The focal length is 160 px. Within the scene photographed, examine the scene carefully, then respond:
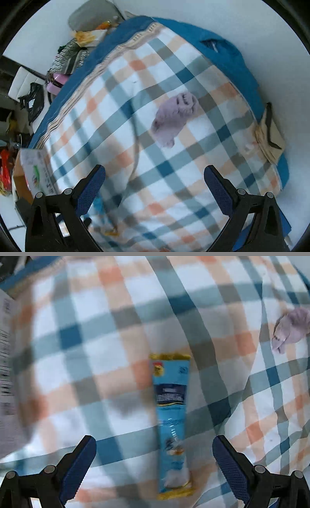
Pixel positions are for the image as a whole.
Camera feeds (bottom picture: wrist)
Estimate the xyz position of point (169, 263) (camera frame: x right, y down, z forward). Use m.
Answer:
(0.020, -0.176, 0.180)

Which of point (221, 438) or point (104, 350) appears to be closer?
point (221, 438)

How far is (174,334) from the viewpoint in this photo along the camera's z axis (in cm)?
17.8

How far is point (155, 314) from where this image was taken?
177 mm

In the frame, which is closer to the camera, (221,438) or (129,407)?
(221,438)

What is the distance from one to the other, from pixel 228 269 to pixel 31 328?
304 millimetres

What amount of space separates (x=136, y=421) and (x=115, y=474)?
0.255 ft

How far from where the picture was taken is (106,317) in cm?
17.3

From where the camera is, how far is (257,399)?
198mm

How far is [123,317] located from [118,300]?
27mm

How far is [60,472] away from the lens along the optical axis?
6.0 centimetres

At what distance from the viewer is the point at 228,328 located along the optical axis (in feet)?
0.600

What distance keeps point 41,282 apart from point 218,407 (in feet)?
1.085

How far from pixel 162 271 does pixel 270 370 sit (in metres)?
0.223

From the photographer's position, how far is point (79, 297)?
16.9cm

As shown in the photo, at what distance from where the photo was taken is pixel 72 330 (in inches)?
6.60

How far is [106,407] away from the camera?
16.9 centimetres

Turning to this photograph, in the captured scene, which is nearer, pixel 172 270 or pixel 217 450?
pixel 217 450

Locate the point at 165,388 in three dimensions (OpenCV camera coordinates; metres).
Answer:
(0.011, 0.007, 0.165)

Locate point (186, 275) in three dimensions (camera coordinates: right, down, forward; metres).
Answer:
(0.043, -0.150, 0.179)

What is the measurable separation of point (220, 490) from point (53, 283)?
417 millimetres
